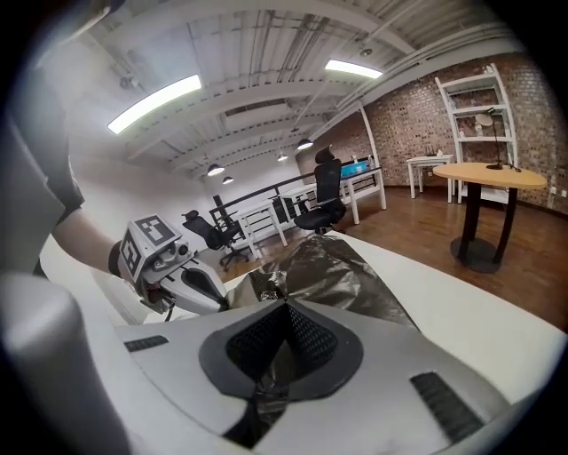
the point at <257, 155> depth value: 5.28m
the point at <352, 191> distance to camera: 1.80m
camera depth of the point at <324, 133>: 4.42m
